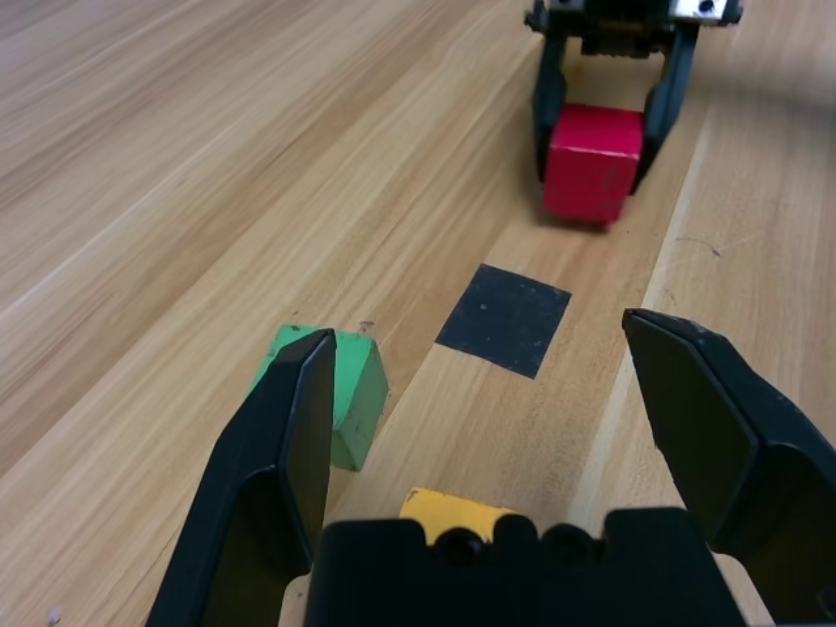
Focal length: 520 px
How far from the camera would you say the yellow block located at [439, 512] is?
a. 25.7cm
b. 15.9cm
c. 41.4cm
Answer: b.
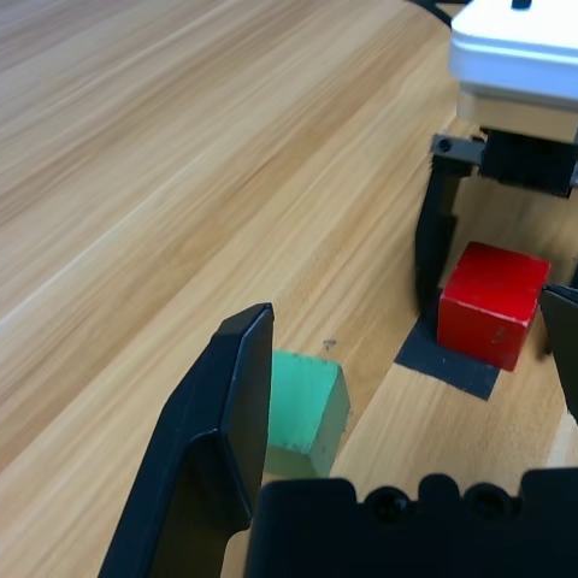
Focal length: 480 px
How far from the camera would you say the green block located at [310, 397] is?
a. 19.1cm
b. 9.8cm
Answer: a.
